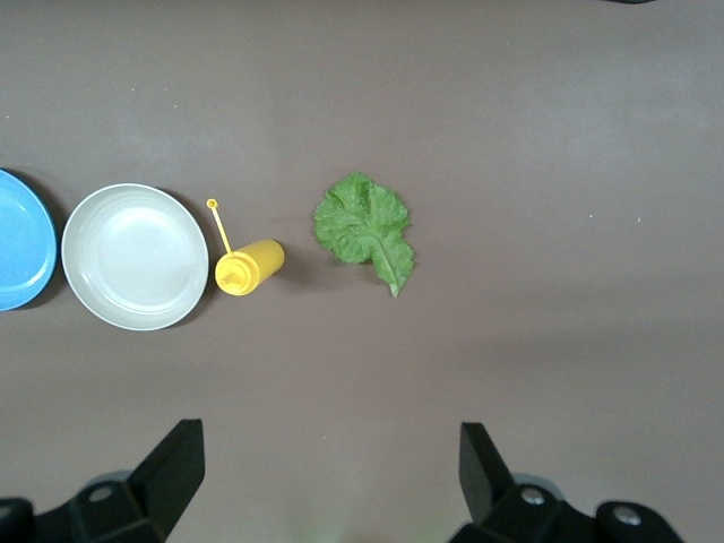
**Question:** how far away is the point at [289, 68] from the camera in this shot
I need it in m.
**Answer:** The depth of the point at [289, 68] is 0.556 meters.

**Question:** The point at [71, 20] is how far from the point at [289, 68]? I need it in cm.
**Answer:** Straight-line distance, the point at [289, 68] to the point at [71, 20]: 28.1 centimeters.

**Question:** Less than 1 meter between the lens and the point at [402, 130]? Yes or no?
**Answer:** Yes

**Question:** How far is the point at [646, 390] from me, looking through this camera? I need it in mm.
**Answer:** The distance between the lens and the point at [646, 390] is 623 millimeters.

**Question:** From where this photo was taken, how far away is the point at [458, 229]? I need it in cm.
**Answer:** The camera sees the point at [458, 229] at a depth of 58.9 centimeters.

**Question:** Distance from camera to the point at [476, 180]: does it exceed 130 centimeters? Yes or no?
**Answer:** No

